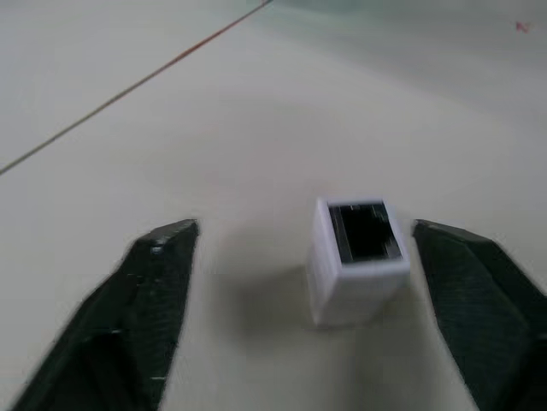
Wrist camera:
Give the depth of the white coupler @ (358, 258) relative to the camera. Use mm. The camera is 81 millimeters from the white coupler @ (358, 258).
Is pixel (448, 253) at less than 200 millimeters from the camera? Yep
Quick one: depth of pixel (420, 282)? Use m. 0.098 meters from the camera.
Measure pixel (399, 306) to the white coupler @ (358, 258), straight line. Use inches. About 1.1 inches, straight-line.
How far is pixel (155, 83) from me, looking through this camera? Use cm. That's 16.5 centimeters.
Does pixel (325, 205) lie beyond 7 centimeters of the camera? Yep
